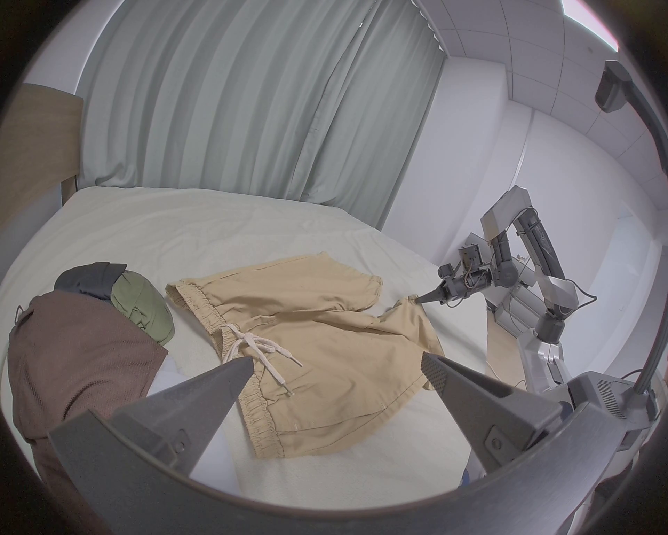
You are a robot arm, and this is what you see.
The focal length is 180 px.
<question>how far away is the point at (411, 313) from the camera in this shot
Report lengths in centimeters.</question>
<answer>The point at (411, 313) sits about 41.9 cm away.</answer>
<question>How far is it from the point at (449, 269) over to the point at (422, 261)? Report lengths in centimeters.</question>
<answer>~73.4 cm</answer>
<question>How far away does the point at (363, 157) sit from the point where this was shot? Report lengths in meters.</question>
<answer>Close to 1.530 m.</answer>
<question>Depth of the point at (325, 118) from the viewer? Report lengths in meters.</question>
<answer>1.061 m.</answer>
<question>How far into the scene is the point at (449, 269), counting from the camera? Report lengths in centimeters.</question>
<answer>Roughly 42.3 cm.</answer>
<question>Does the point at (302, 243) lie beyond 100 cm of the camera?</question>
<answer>nope</answer>
